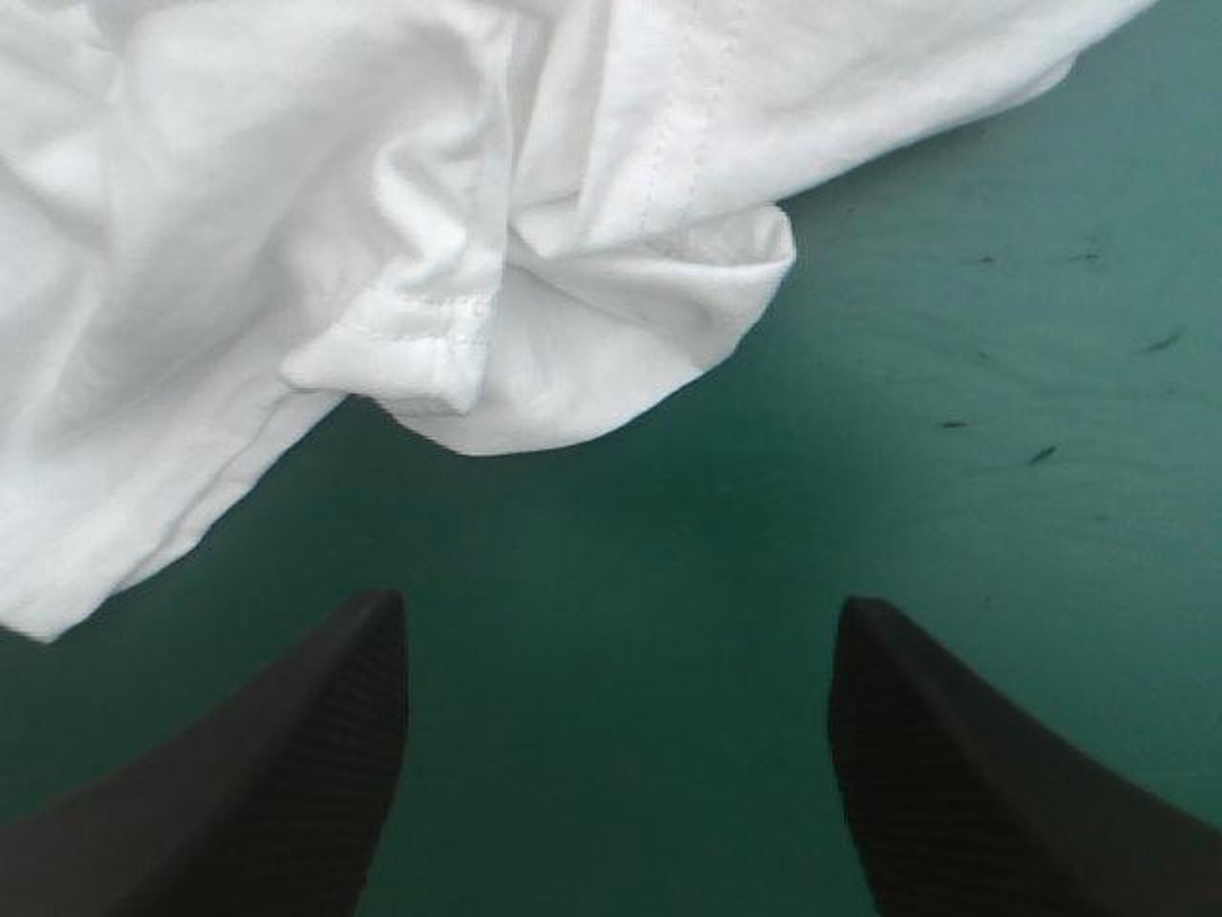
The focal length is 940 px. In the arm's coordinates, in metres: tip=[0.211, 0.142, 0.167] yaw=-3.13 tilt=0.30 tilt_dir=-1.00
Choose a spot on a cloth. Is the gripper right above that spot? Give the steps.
Cloth: pixel (489, 218)
Going straight down, the gripper lands at: (678, 516)
Error right in the picture ≈ -0.029 m
Error up in the picture ≈ 0.060 m
Picture right, in the arm's axes = (cos(yaw), sin(yaw)) = (cos(-3.13), sin(-3.13)) = (-1.000, -0.012)
Picture up, in the arm's axes = (-sin(yaw), cos(yaw)) = (0.012, -1.000)
Move = error right × picture right + error up × picture up = -0.029 × (-1.000, -0.012) + 0.060 × (0.012, -1.000) = (0.030, -0.060) m
Goal = tip + move = (0.211, 0.142) + (0.030, -0.060) = (0.241, 0.082) m
Distance to move = √(0.030² + (-0.060)²) = 0.067 m
Lined up (within 0.02 m)? 0.067 ≥ 0.02, so no
